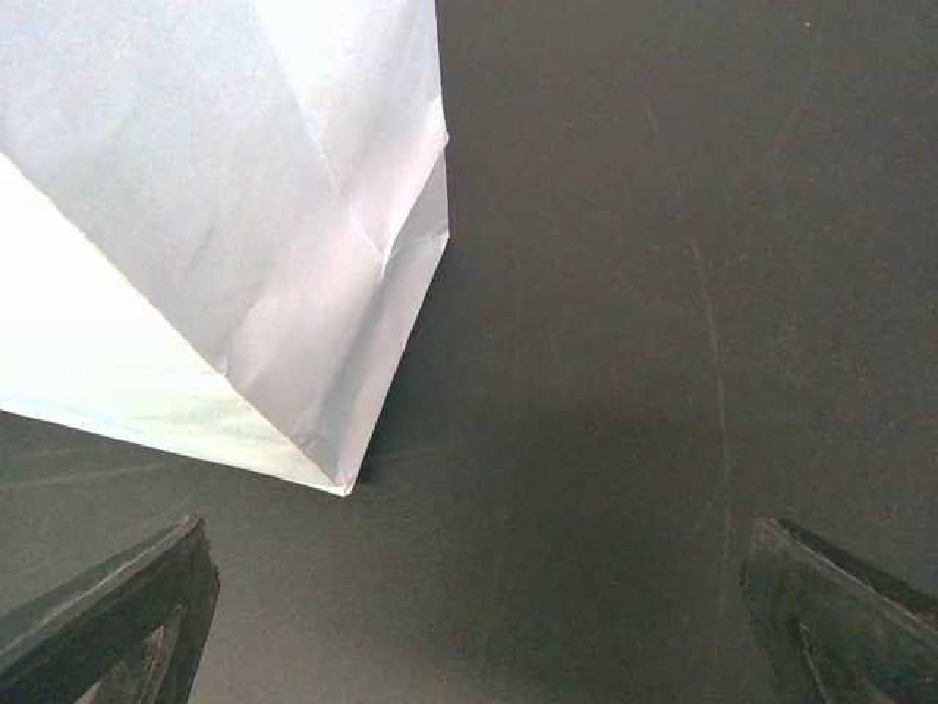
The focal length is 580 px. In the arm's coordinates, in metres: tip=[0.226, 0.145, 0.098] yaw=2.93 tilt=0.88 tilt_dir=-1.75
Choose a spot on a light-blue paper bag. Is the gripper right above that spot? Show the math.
Light-blue paper bag: pixel (220, 220)
Where the gripper would land: (491, 582)
Offset right in the image ~ -0.043 m
Offset up in the image ~ 0.053 m
Image right, in the arm's axes = (cos(yaw), sin(yaw)) = (cos(2.93), sin(2.93)) = (-0.978, 0.210)
Image up, in the arm's axes = (-sin(yaw), cos(yaw)) = (-0.210, -0.978)
Move = offset right * image right + offset up * image up = -0.043 * (-0.978, 0.210) + 0.053 * (-0.210, -0.978) = (0.031, -0.061) m
New position = tip + move = (0.226, 0.145) + (0.031, -0.061) = (0.257, 0.084) m
Length of the move = sqrt(0.031**2 + (-0.061)**2) = 0.068 m
Lined up (within 0.02 m)? 0.068 >= 0.02, so no
